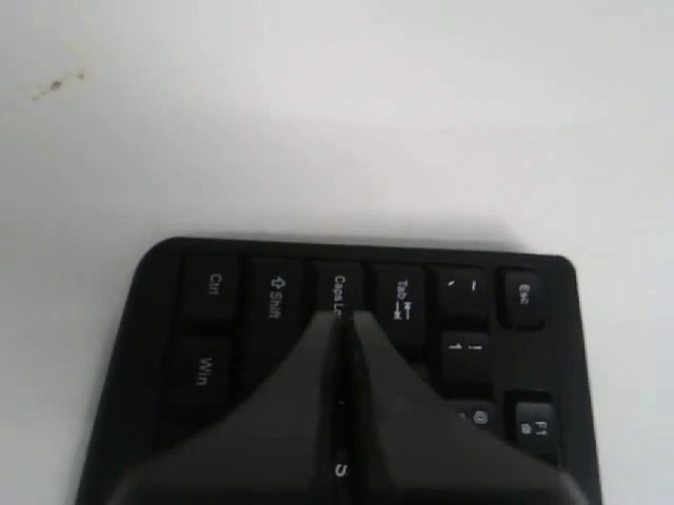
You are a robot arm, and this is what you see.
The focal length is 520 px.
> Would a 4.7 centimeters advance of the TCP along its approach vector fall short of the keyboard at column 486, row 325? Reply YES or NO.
NO
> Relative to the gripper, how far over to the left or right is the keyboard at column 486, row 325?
right by 43 millimeters
